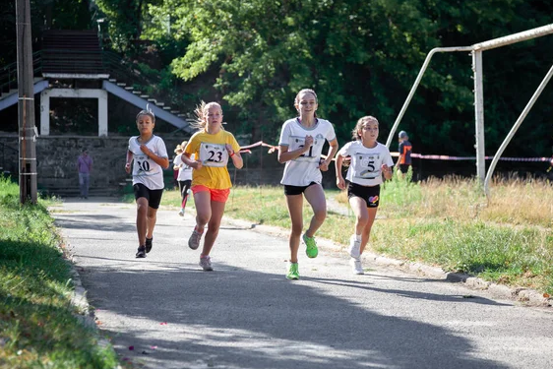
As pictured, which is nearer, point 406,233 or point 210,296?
point 210,296

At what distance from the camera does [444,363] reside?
6.33m

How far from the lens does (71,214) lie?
22.6m

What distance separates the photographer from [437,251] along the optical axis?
11.7m

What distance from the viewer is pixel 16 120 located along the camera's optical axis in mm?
48490

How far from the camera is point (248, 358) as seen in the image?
629cm

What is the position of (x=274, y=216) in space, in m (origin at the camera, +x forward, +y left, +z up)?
(18.58, 0.05, -0.65)

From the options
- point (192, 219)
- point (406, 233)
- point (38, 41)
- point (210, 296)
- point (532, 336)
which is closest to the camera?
point (532, 336)

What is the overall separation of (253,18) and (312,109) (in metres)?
28.8

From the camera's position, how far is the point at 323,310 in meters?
8.32

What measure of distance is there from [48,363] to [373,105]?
36.6m

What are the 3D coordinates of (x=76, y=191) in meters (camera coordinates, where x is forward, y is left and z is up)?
(43.09, 9.31, -0.32)

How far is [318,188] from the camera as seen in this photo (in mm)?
10350

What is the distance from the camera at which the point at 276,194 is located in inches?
1003

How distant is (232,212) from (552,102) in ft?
78.1

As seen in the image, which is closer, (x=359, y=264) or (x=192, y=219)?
(x=359, y=264)

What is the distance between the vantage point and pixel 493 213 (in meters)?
15.4

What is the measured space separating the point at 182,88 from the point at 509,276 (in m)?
39.1

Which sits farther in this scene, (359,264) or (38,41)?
(38,41)

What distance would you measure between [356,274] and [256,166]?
31241 millimetres

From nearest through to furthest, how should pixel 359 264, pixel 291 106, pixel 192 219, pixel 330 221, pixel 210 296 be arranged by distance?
1. pixel 210 296
2. pixel 359 264
3. pixel 330 221
4. pixel 192 219
5. pixel 291 106

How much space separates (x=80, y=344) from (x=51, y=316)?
0.95 metres

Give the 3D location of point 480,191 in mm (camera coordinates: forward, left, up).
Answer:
(17769, -3921, -132)
